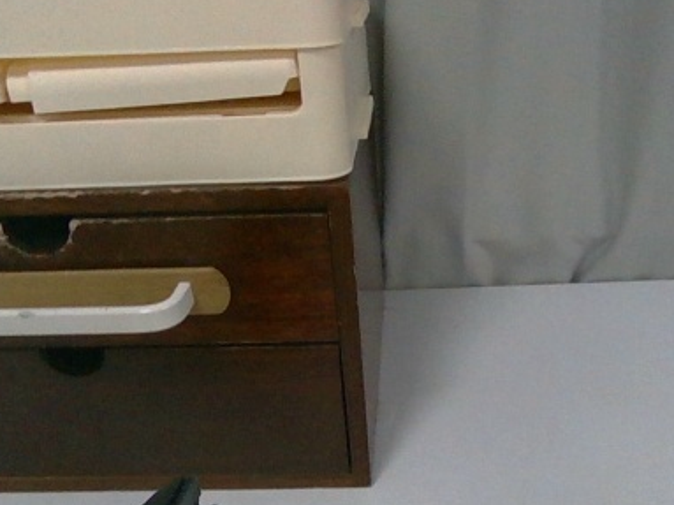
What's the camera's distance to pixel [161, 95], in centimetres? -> Somewhere near 36.3 centimetres.
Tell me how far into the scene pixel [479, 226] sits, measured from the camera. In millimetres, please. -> The camera is 683 millimetres from pixel [479, 226].
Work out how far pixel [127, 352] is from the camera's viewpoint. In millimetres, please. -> Pixel [127, 352] sits about 424 millimetres away.
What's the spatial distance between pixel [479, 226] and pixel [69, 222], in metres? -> About 0.405 metres.
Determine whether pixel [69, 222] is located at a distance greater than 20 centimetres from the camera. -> yes
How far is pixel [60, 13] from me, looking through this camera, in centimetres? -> It's roughly 35.0 centimetres from the lens.
